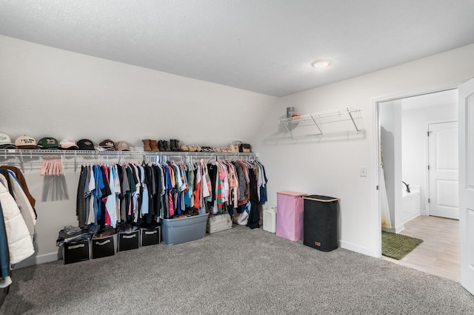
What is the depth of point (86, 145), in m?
3.197
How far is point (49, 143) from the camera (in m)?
2.916
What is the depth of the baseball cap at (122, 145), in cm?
349.3
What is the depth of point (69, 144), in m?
3.047
